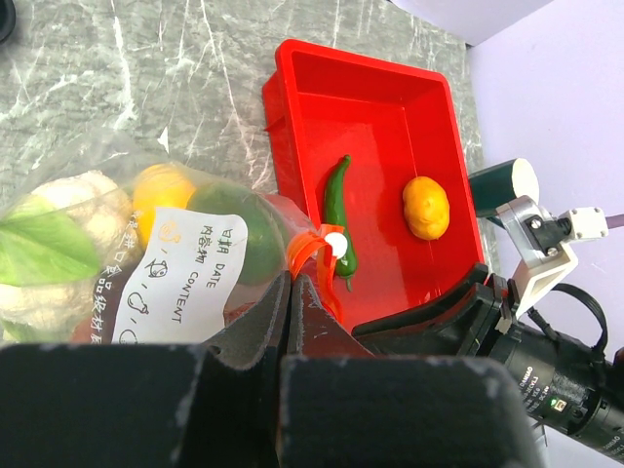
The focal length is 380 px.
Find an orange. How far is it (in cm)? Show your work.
Position in the image: (425, 202)
Endpoints: (426, 176), (426, 239)
Span in the image = 239 - 176 = 63 px
Actual span ≈ 8.9 cm
Depth = focal length · actual span / span in the image = 380 · 8.9 / 63 = 53.7 cm
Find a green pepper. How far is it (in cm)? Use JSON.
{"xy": [334, 214], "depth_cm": 45.7}
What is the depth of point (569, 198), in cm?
66.1
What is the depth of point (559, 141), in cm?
66.8
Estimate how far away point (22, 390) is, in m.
0.031
